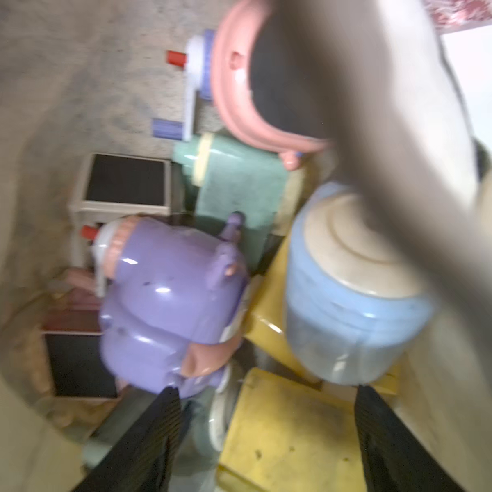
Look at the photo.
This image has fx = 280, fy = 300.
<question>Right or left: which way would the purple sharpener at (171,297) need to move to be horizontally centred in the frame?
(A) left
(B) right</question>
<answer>(B)</answer>
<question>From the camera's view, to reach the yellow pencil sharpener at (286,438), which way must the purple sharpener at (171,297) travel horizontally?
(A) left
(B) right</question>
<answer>(B)</answer>
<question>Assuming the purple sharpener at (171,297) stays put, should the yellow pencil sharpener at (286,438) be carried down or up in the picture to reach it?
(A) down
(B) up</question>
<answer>(B)</answer>
